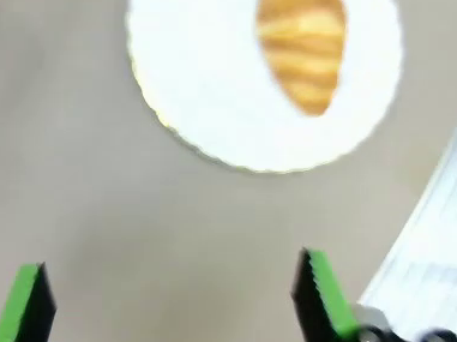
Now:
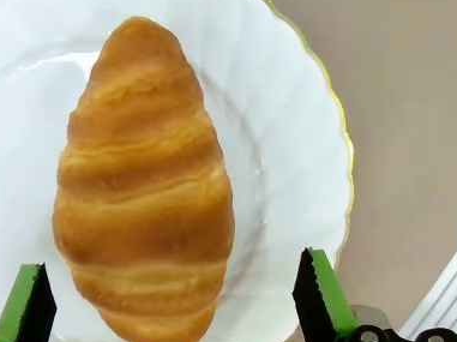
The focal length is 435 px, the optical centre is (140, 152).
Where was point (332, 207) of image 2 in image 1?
[390, 37]
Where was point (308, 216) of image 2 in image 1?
[379, 42]
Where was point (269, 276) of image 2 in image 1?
[363, 76]
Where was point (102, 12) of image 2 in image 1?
out of view
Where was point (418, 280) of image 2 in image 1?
[449, 111]
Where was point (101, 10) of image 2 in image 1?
out of view
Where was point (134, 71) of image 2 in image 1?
out of view
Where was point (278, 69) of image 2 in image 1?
out of view
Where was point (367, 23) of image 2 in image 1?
out of view
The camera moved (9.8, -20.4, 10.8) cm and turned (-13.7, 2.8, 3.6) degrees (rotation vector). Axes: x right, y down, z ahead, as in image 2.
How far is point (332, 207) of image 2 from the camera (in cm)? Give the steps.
In image 1: (390, 37)
Lens distortion: too large to triangulate
Estimated depth: about 18.1 cm
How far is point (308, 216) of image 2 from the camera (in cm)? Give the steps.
In image 1: (379, 42)
Lens distortion: too large to triangulate
Estimated depth: about 18.4 cm
